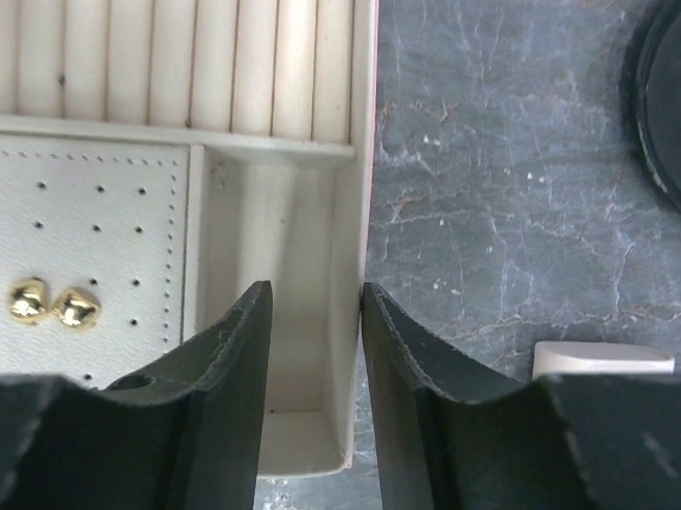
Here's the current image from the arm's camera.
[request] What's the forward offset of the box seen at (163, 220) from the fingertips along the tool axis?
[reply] 1.3 cm
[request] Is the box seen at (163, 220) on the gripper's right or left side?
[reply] left
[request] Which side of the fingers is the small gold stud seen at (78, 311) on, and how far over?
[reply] 7.0 cm to the left
